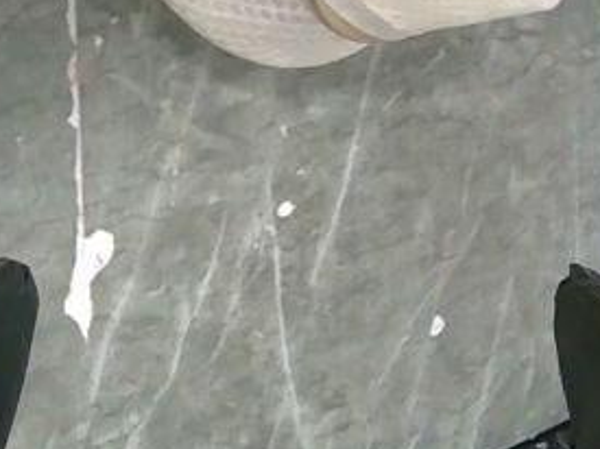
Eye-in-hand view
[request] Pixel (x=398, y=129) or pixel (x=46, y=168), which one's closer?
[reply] Pixel (x=46, y=168) sits closer.
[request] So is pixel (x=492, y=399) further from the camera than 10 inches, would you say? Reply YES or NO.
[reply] YES.
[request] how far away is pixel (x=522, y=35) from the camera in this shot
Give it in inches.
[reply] Close to 17.3 inches.
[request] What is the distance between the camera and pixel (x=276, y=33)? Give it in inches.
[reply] 11.4 inches, roughly.
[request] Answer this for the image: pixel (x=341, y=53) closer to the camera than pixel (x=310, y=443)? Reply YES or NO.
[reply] YES.
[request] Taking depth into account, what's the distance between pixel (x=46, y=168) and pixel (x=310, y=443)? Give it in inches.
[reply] ~6.1 inches
